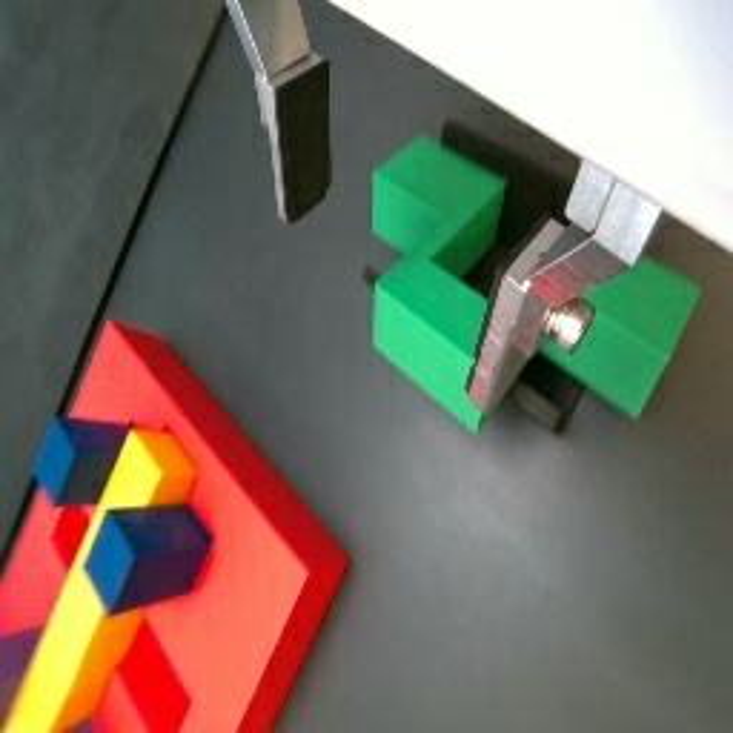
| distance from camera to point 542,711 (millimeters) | 235 |
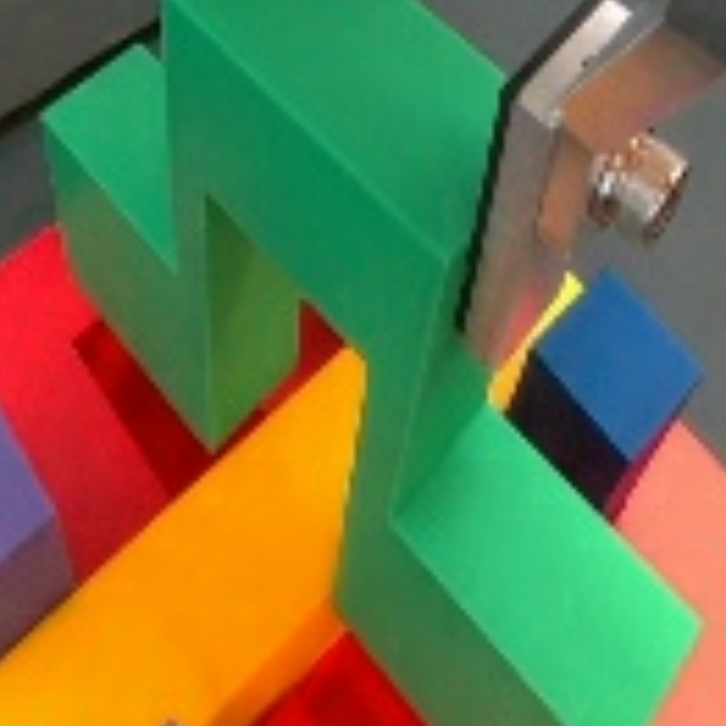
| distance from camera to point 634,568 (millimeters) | 172 |
